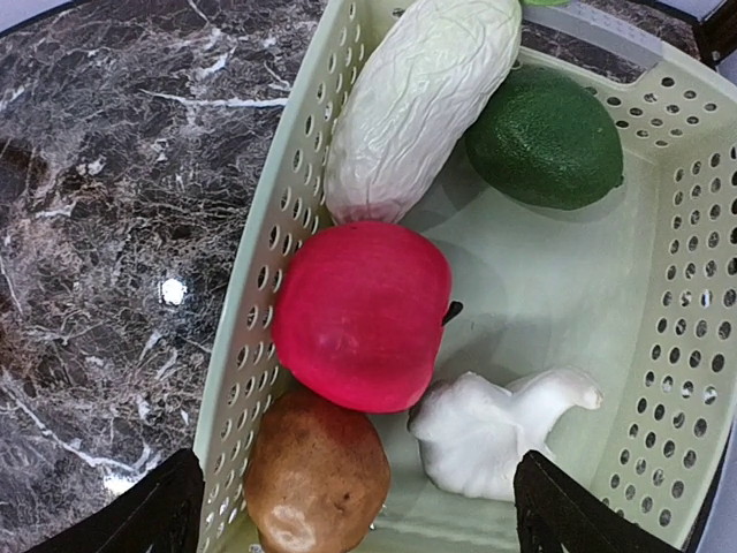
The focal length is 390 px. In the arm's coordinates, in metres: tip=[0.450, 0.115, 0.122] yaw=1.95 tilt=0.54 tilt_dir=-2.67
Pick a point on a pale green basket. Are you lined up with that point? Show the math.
Pale green basket: at (617, 288)
Where the gripper would land: (368, 411)
Offset right in the image ≈ 0.142 m
Offset up in the image ≈ 0.053 m
Image right, in the arm's axes = (cos(yaw), sin(yaw)) = (cos(1.95), sin(1.95)) = (-0.370, 0.929)
Image up, in the arm's axes = (-sin(yaw), cos(yaw)) = (-0.929, -0.370)
Move = offset right · image right + offset up · image up = 0.142 · (-0.370, 0.929) + 0.053 · (-0.929, -0.370) = (-0.102, 0.112) m
New position = tip + move = (0.450, 0.115) + (-0.102, 0.112) = (0.348, 0.227) m
Length of the move = √((-0.102)² + 0.112²) = 0.151 m
Lined up (within 0.02 m)? 0.151 ≥ 0.02, so no
